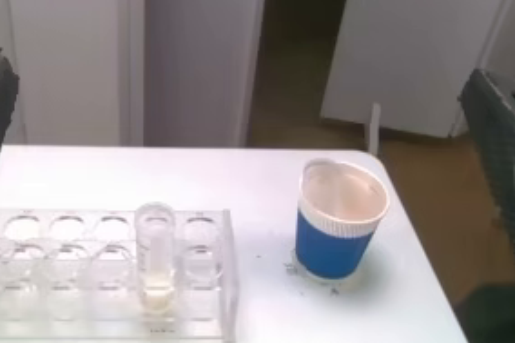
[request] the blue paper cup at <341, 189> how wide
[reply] About 6.6 centimetres, judging by the image.
